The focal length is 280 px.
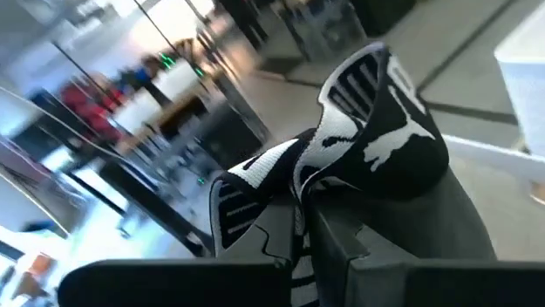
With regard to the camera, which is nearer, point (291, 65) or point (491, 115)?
point (491, 115)

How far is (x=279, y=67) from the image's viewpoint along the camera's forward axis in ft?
14.48

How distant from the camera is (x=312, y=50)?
12.524ft

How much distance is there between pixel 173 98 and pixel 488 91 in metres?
2.66

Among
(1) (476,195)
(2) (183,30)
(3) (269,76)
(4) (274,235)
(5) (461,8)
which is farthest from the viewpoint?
(3) (269,76)

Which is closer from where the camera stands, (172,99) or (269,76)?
(172,99)

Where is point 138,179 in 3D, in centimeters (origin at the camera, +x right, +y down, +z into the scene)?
(-89.9, 17.2, 189.4)

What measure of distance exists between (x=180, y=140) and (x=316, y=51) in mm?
2167

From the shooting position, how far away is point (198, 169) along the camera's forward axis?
3223 millimetres

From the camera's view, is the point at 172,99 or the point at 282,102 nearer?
the point at 172,99

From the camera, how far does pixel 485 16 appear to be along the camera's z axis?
2386 millimetres

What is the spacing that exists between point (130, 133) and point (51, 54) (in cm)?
158.8

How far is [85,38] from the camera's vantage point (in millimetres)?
3385

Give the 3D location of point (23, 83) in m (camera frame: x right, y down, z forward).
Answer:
(-2.863, -0.809, 3.257)

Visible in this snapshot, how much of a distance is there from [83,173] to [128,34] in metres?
1.78

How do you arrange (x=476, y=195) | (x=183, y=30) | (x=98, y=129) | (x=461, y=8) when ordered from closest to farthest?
(x=476, y=195)
(x=461, y=8)
(x=98, y=129)
(x=183, y=30)

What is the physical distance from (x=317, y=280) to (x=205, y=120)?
2892 millimetres

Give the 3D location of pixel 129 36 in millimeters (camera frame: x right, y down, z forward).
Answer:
(-1792, -1471, 3540)

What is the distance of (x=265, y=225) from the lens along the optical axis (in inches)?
2.92

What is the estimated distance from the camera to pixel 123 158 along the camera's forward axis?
288.7 cm

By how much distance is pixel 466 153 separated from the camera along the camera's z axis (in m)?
0.27

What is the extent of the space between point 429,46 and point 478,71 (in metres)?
0.68

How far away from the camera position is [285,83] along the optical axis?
3.97 metres
